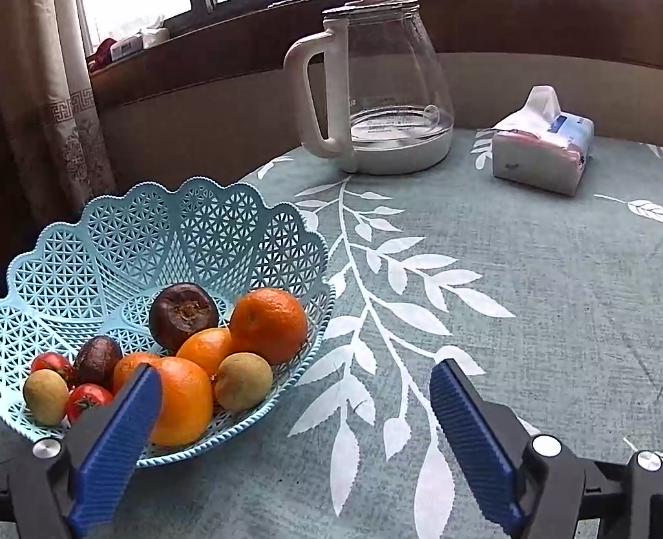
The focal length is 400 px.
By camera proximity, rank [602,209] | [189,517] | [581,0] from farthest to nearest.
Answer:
[581,0]
[602,209]
[189,517]

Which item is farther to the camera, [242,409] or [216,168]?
[216,168]

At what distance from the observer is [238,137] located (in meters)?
0.739

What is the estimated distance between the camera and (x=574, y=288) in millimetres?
231

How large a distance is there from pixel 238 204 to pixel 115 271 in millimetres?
107

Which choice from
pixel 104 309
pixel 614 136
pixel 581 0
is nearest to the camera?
pixel 104 309

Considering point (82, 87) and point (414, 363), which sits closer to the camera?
point (414, 363)

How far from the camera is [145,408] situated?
0.096 metres

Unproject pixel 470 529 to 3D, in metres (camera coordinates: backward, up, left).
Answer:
(-0.131, -0.106, -0.059)

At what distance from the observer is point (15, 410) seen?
143 mm

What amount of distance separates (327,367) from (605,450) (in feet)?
0.514

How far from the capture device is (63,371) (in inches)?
6.90

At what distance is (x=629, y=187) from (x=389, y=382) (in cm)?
33.8

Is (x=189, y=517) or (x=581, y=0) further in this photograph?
(x=581, y=0)

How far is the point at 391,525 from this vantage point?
0.139 meters

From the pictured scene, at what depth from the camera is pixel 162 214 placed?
285 millimetres

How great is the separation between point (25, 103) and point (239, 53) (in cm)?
63.1

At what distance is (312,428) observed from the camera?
0.185 meters

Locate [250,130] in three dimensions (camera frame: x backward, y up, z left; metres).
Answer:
(-0.722, 0.267, 0.153)

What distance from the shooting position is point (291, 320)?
18.8 cm

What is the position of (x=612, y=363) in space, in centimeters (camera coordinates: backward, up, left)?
(-18.0, -5.3, -16.0)

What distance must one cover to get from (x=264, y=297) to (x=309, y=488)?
0.093 meters

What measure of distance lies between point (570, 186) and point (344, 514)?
335mm
